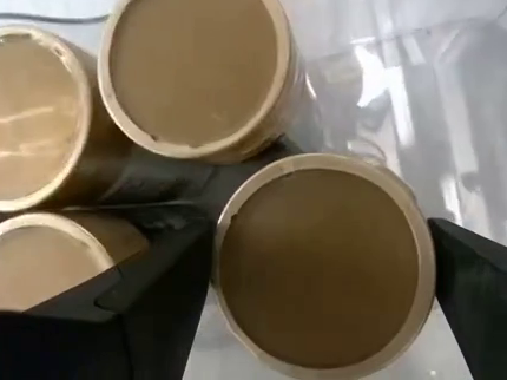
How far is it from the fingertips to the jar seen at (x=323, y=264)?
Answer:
1.6 cm.
